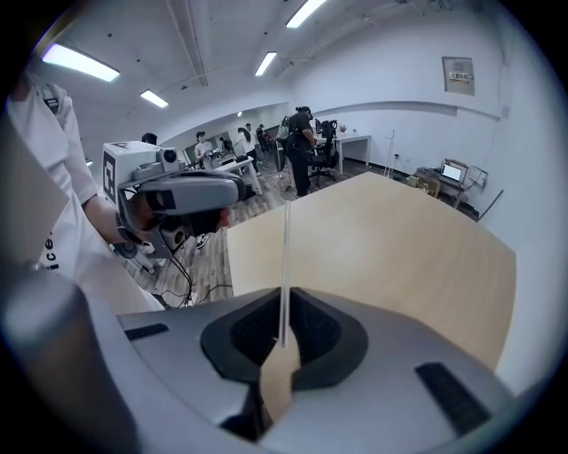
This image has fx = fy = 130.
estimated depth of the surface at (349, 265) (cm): 36
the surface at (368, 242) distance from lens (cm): 40
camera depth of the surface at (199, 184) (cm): 11
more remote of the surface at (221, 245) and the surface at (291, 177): surface at (291, 177)
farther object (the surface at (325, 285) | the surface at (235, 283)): surface at (235, 283)
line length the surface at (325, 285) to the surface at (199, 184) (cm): 35
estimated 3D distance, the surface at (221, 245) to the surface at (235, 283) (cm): 168
